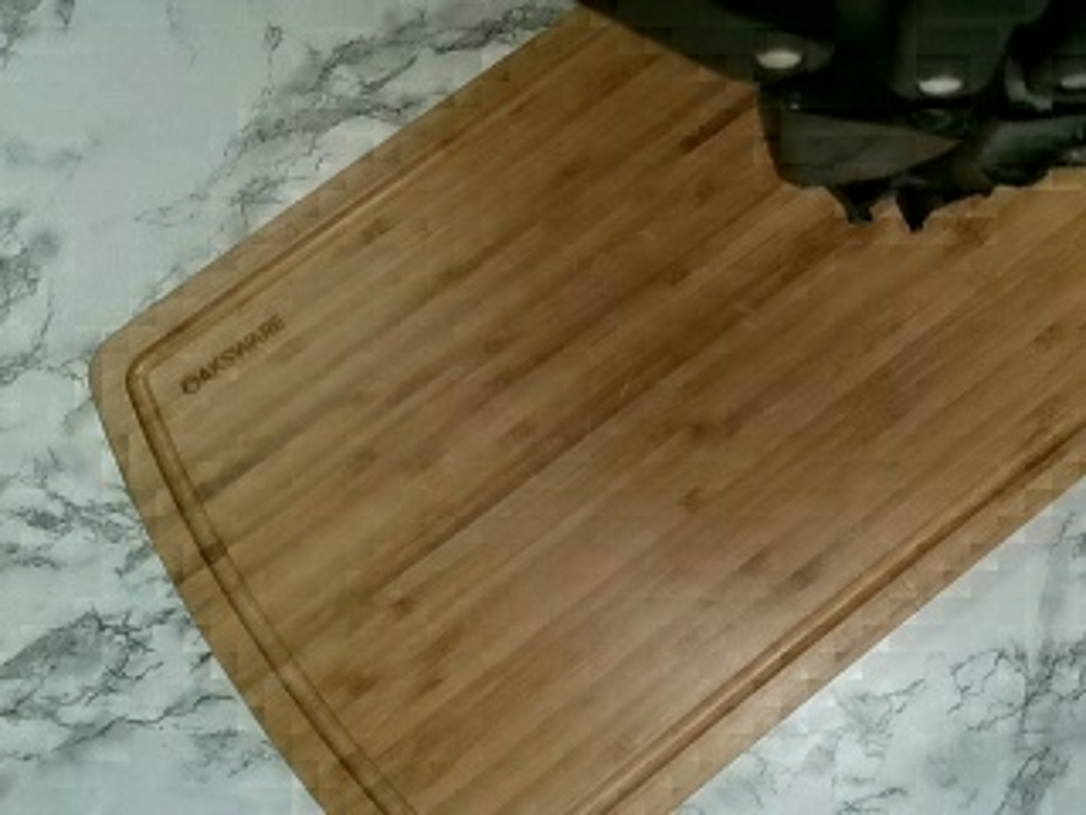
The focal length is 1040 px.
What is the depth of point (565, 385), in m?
0.431
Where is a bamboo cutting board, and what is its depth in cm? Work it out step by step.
Pixel: (646, 443)
Endpoints: (449, 99), (855, 657)
Span in the image = √((855 - 449)² + (657 - 99)²) = 690 px
Real span ≈ 29.2 cm
Distance = focal length · real span / span in the image = 1040 · 29.2 / 690 = 44.0 cm
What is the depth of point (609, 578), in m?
0.415
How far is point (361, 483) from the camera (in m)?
0.427
